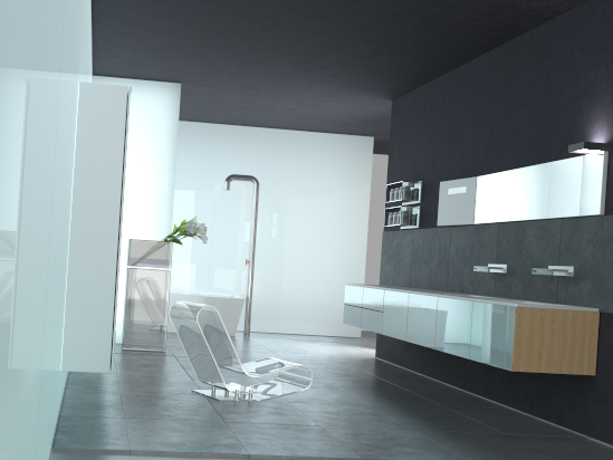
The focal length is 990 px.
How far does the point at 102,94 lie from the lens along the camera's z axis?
7535 mm

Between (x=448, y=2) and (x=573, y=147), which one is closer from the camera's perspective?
(x=573, y=147)

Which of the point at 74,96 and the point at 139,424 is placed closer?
the point at 74,96

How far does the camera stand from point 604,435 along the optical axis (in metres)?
8.17

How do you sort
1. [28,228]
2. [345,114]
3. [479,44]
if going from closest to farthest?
[28,228] < [479,44] < [345,114]

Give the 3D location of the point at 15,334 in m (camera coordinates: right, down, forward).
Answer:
(-0.80, 0.29, 2.66)

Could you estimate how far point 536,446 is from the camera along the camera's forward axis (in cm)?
779

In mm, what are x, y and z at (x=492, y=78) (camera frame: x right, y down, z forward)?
(2026, -1647, 11071)

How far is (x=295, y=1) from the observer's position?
9537 mm

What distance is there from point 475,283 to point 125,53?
202 inches

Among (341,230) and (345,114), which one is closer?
(345,114)

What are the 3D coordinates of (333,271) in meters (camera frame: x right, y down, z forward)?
(0.49, 0.78, 18.49)

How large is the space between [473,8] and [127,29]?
12.7 feet

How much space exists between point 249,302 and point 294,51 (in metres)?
6.60

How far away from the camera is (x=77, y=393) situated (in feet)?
28.7

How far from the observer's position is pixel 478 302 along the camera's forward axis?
903 centimetres

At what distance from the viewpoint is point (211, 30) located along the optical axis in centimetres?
1089

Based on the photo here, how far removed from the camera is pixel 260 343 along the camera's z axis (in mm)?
15785

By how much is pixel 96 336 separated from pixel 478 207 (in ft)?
16.8

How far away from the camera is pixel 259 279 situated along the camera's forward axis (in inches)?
716

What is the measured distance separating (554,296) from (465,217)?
2.38m

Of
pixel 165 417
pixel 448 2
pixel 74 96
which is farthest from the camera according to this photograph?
pixel 448 2

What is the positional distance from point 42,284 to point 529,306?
5184 millimetres
